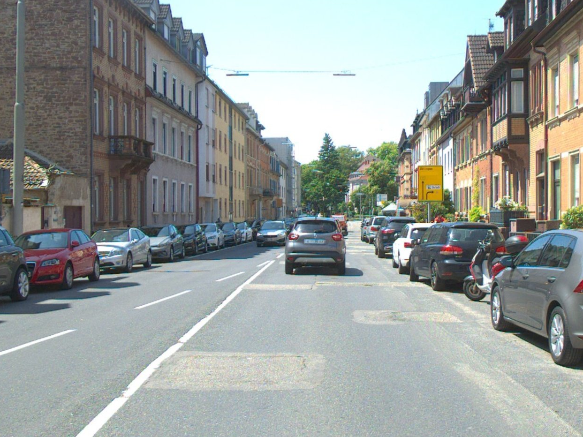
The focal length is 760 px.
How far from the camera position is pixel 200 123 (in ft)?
183

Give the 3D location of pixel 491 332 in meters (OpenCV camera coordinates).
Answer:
(2.91, 1.58, 10.89)

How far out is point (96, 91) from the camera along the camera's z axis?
34.0m

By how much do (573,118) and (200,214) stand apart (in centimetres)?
3661

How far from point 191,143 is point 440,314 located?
4237 cm

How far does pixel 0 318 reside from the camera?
1392 cm

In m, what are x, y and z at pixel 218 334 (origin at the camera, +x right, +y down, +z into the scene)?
(-1.02, 1.54, 10.62)

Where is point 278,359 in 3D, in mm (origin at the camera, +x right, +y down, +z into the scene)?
(-152, 1567, 8876)

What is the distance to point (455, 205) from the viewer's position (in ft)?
185

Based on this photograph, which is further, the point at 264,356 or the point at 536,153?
the point at 536,153

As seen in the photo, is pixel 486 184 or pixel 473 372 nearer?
pixel 473 372

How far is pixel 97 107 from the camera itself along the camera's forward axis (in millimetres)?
34648

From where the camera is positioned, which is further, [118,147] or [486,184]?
[486,184]

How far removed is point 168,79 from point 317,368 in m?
40.7

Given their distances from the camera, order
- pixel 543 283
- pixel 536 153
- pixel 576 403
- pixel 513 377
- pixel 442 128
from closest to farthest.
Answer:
1. pixel 576 403
2. pixel 513 377
3. pixel 543 283
4. pixel 536 153
5. pixel 442 128

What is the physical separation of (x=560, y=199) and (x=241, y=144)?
5563 cm

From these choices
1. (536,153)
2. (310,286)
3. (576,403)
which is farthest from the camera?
(536,153)

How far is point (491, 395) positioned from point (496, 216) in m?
27.5

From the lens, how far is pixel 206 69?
60206 mm

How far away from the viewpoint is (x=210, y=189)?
58276mm

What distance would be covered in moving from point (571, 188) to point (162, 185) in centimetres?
2641

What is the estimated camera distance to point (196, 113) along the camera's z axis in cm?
5513

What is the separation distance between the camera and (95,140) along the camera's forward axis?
33547mm
